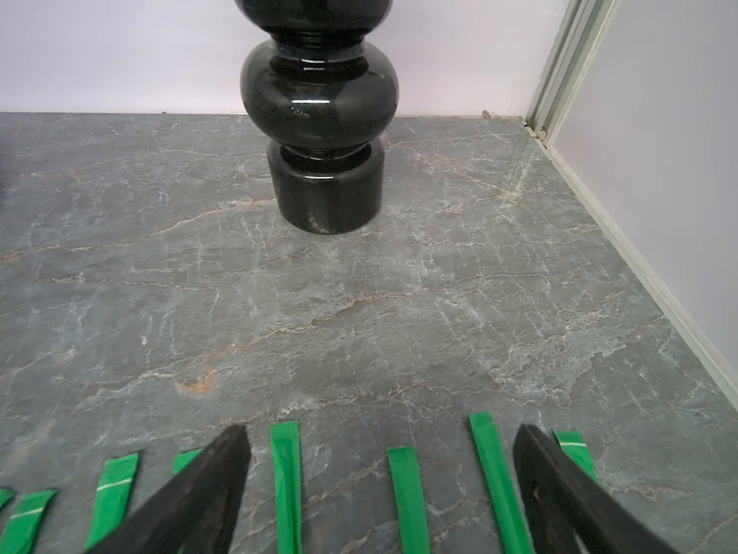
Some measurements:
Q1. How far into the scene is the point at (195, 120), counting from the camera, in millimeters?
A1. 353 mm

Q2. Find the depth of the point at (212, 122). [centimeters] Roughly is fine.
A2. 35 cm

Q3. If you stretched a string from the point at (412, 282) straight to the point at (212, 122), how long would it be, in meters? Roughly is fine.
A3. 0.30 m

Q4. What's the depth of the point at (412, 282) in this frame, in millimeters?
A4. 223 mm

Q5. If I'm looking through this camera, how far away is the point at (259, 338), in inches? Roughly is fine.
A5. 8 in

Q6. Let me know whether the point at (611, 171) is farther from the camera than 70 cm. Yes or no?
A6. No

